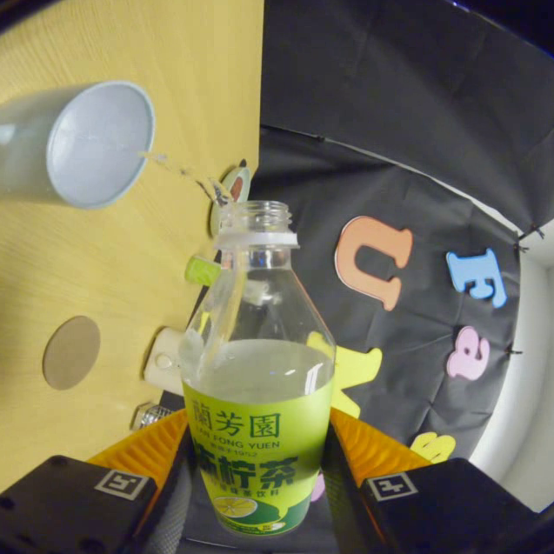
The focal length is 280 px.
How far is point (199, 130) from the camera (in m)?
0.414
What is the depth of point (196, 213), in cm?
59.9
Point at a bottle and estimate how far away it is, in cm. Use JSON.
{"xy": [257, 345], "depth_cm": 9.2}
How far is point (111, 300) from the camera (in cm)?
38.5
